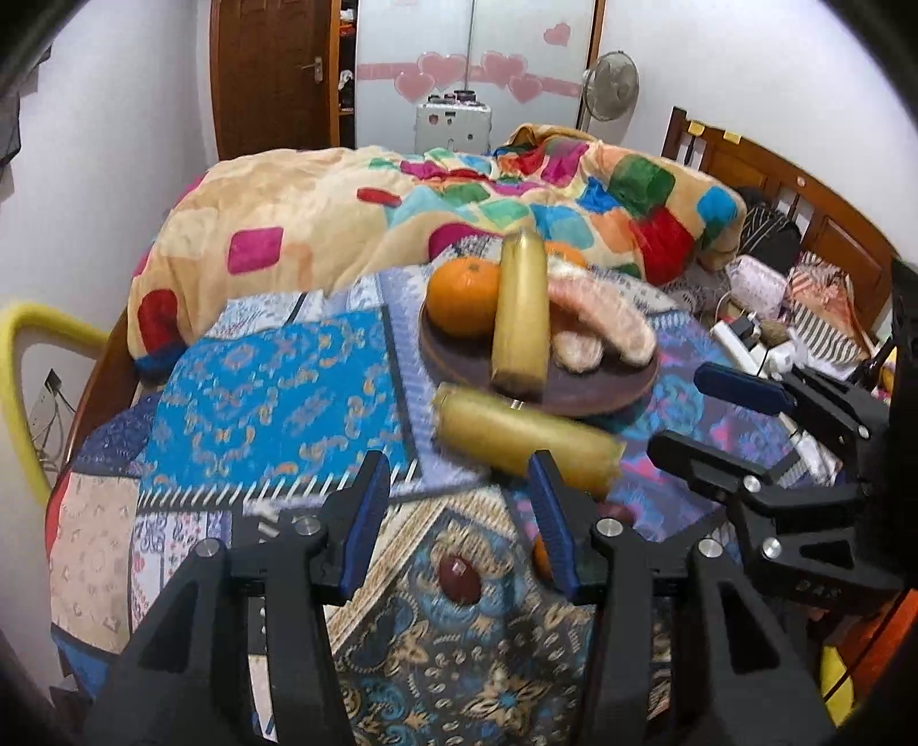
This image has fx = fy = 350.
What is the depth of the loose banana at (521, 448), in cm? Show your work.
Actual span ≈ 3.9 cm
Edges: (513, 475), (535, 408)
Span in the image = √((535 − 513)² + (475 − 408)²) = 71 px
Depth = focal length × actual span ÷ span in the image = 350 × 3.9 ÷ 71 = 19.2 cm
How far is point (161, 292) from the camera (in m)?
0.415
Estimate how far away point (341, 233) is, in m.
0.469
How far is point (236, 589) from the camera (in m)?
0.059
